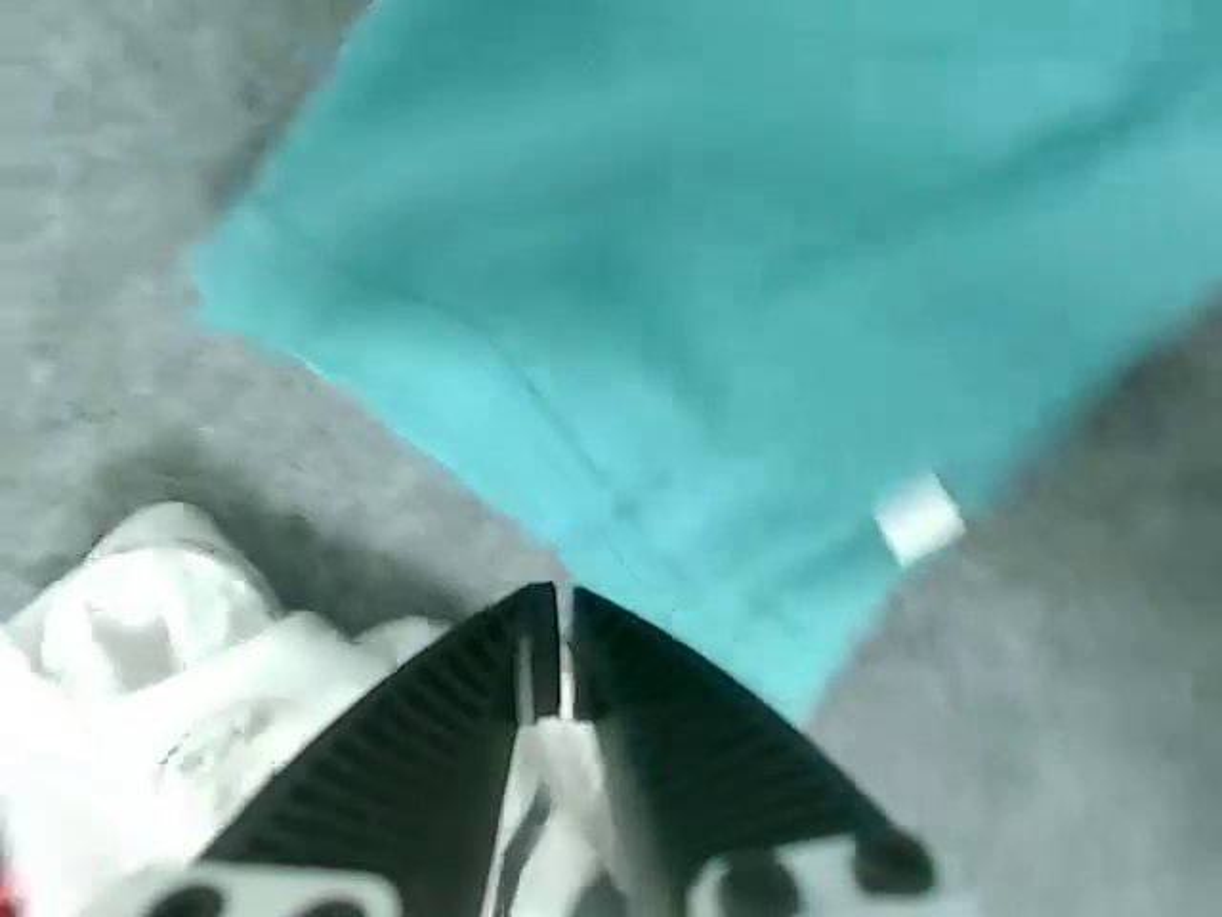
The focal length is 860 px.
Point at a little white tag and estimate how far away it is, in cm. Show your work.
Location: (917, 518)
Edges: (885, 539), (952, 499)
Size in the image = √((952 − 885)² + (539 − 499)²) = 78 px
Actual size ≈ 1.6 cm
Depth = focal length × actual size / size in the image = 860 × 1.6 / 78 = 17.6 cm
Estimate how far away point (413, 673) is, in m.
0.108
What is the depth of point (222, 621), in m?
0.171
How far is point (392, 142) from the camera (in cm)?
16.8
